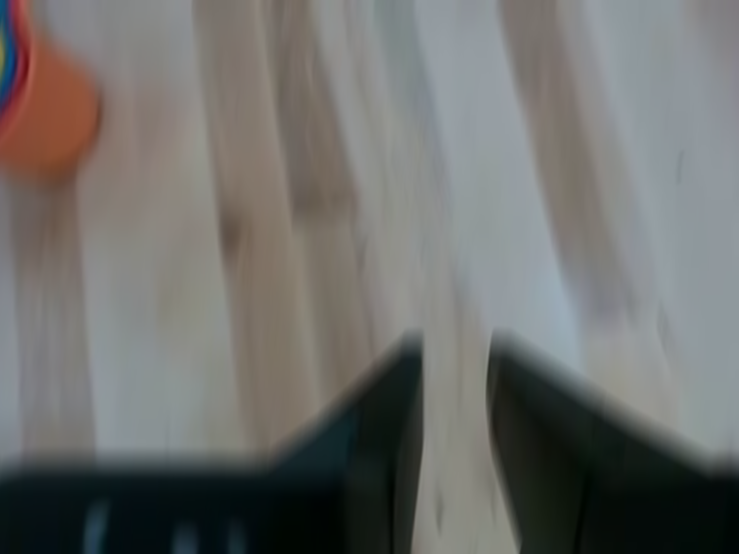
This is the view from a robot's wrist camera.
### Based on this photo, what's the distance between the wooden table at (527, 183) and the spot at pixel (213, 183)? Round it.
The distance is about 0.17 meters.

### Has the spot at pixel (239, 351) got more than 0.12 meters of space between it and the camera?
Yep

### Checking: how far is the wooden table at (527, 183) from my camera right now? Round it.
0.25 meters.

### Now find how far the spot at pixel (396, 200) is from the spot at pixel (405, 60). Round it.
About 0.08 meters.

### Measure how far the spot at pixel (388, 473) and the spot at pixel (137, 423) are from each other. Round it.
Straight line: 0.26 meters.

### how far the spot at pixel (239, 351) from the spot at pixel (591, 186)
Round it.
I'd say 0.20 meters.

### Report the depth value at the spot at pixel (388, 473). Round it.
Its depth is about 0.06 meters.

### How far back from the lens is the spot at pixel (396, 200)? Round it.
About 0.26 meters from the camera.

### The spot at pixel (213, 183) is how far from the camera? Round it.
Looks like 0.29 meters.

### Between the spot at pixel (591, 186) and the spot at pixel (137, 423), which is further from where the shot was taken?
My answer is the spot at pixel (137, 423).

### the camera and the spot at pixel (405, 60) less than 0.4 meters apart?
Yep

